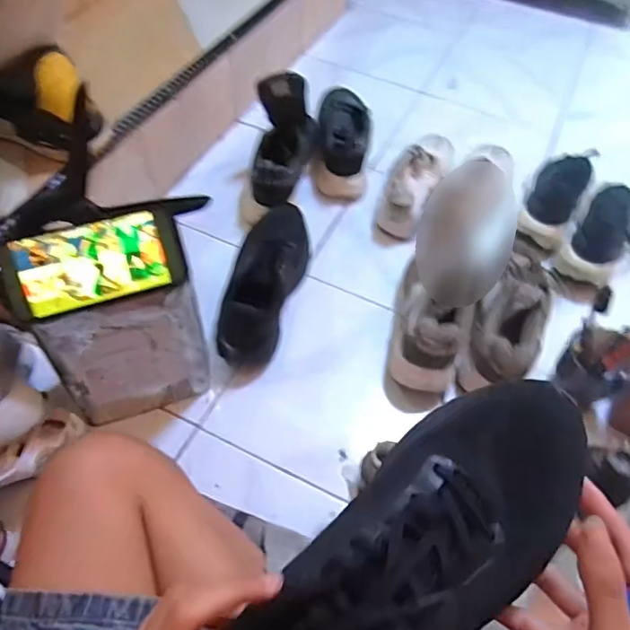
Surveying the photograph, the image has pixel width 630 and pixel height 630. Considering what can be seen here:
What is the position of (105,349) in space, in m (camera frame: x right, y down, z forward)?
(-0.229, 0.038, 0.591)

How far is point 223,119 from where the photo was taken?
3.524ft

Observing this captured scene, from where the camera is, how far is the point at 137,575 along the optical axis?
449mm

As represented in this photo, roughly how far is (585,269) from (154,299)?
0.65m

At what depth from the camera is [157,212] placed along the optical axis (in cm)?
53.0

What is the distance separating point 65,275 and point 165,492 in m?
0.22

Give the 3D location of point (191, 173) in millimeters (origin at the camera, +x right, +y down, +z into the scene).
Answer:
(-225, -257, 986)

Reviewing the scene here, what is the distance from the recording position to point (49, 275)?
0.50 m

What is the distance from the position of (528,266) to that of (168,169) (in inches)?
24.34

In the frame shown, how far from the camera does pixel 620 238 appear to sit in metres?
0.86

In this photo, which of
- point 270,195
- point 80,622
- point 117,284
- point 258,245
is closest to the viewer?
point 80,622

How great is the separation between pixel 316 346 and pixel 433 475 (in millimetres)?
498

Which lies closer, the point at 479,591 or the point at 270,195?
the point at 479,591

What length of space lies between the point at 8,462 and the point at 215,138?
719mm

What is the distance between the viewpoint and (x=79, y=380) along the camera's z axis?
0.61m

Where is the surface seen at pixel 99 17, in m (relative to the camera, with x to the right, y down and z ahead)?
(-0.418, -0.576, 1.049)

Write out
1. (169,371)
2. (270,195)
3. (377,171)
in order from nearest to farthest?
(169,371)
(270,195)
(377,171)

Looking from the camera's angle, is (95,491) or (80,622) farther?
(95,491)

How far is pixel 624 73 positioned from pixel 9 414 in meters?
1.50

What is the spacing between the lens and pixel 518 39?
1.39 m

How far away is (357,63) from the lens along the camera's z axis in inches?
48.50

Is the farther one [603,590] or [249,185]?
[249,185]

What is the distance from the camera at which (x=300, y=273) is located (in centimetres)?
83.6
